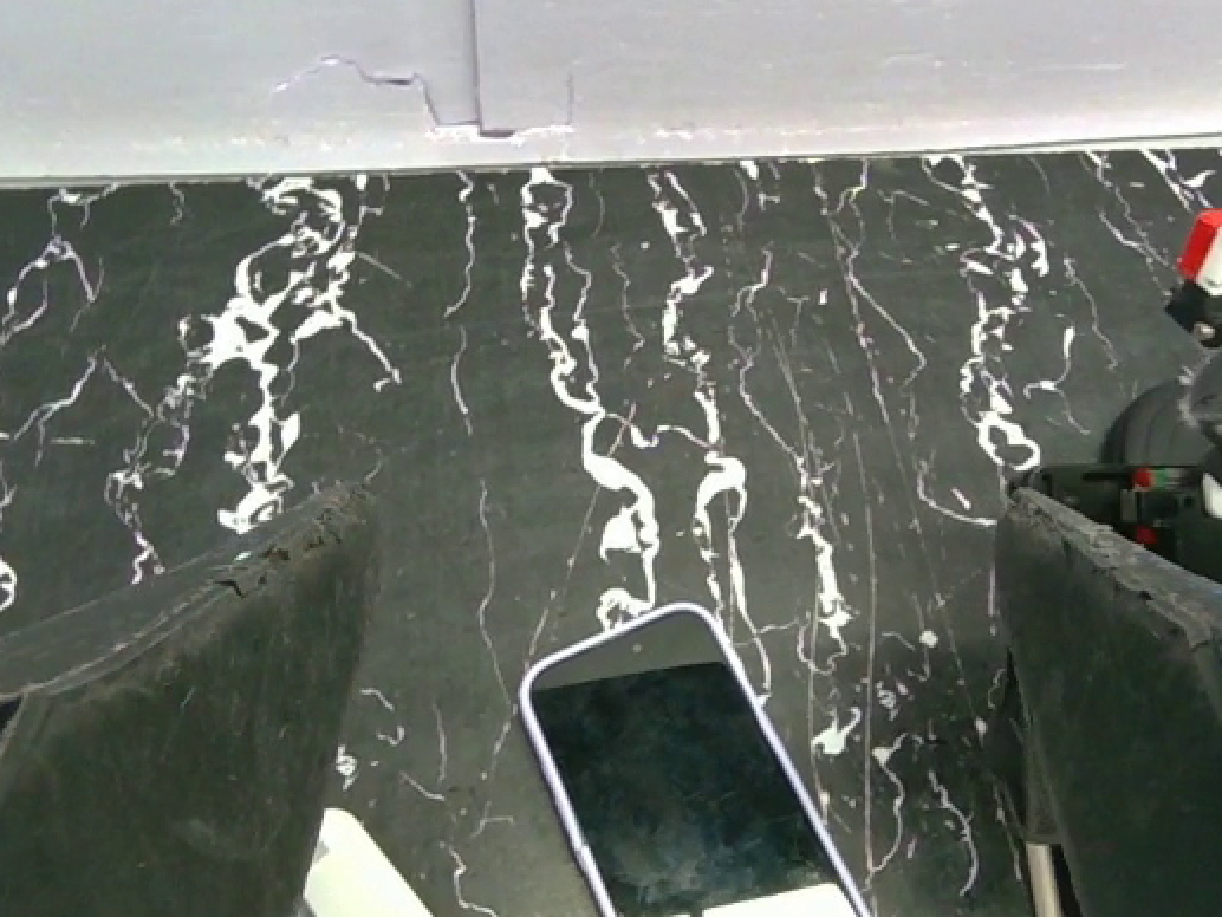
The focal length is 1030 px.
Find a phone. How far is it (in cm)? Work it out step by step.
Pixel: (710, 863)
Endpoints: (579, 868), (790, 762)
Span in the image = sqrt((790 - 579)^2 + (868 - 762)^2) = 236 px
True span ≈ 7.7 cm
Depth = focal length * true span / span in the image = 1030 * 7.7 / 236 = 33.6 cm
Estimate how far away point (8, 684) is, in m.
0.075
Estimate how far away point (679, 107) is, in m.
0.512
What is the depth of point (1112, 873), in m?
0.108
